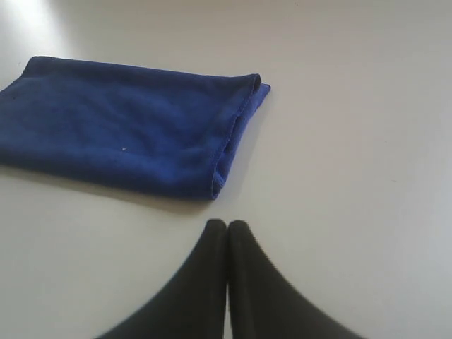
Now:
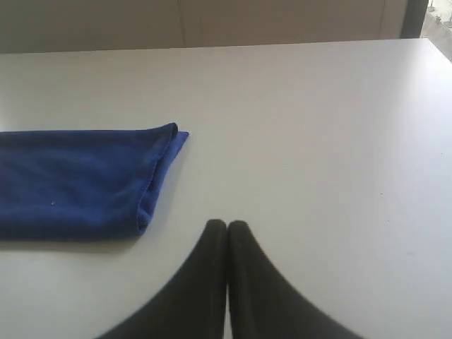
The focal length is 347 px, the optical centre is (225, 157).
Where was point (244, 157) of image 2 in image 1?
[334, 125]
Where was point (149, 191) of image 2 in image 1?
[225, 152]
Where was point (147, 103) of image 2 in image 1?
[225, 44]
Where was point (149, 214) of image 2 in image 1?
[223, 178]
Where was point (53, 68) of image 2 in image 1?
out of view
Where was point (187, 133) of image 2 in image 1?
[269, 87]
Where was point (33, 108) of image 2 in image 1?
[105, 35]
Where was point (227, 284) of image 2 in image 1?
on the gripper
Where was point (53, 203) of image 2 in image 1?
[124, 148]
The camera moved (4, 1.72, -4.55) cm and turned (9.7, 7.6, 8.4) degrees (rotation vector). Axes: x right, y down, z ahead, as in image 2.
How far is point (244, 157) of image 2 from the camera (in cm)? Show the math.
In image 1: (334, 125)
Lens distortion: small
Corrected for the turn = (334, 125) rotated by (-9.7, -7.6, -8.4) degrees = (284, 172)
Disparity in x = 284 − 244 = 40 px
Pixels from centre = 284 − 225 = 59 px
Depth = (focal length × move right − pixels from centre × move ahead) / disparity = (347 × 4 − 59 × (-4.55)) / 40 = (1388 − (-268.45)) / 40 = 1656.45 / 40 = 41.4 cm
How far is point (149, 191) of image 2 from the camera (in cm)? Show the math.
In image 1: (225, 152)
Lens distortion: small
Corrected for the turn = (225, 152) rotated by (-9.7, -7.6, -8.4) degrees = (182, 215)
Disparity in x = 182 − 149 = 33 px
Pixels from centre = 182 − 225 = -43 px
Depth = (focal length × move right − pixels from centre × move ahead) / disparity = (347 × 4 − (-43) × (-4.55)) / 33 = (1388 − 195.65) / 33 = 1192.35 / 33 = 36.1 cm
